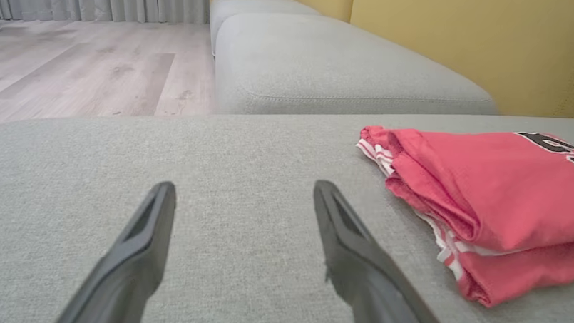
(1) Pick the nearer of point (x=363, y=283) and point (x=381, y=165).
Solution: Point (x=363, y=283) sits closer.
(2) Compute the norm of the vector from point (x=346, y=184) to point (x=294, y=223).
Solution: Somewhere around 7.1 cm.
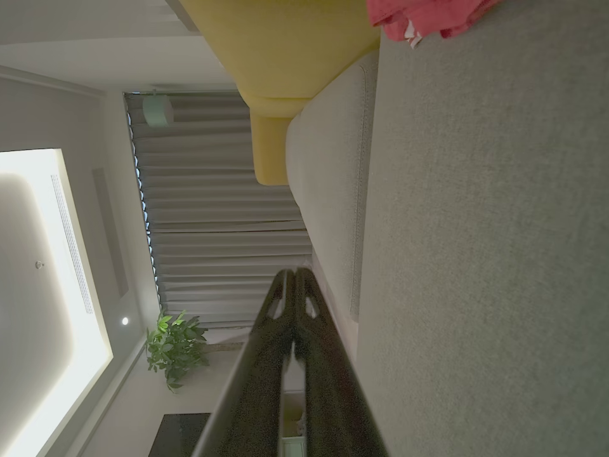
(3) Pick the nearer of point (x=193, y=291) and point (x=87, y=122).
Solution: Point (x=87, y=122) sits closer.
(4) Compute the norm of the vector from point (x=294, y=302) to point (x=378, y=148).
Solution: Somewhere around 29.3 cm.
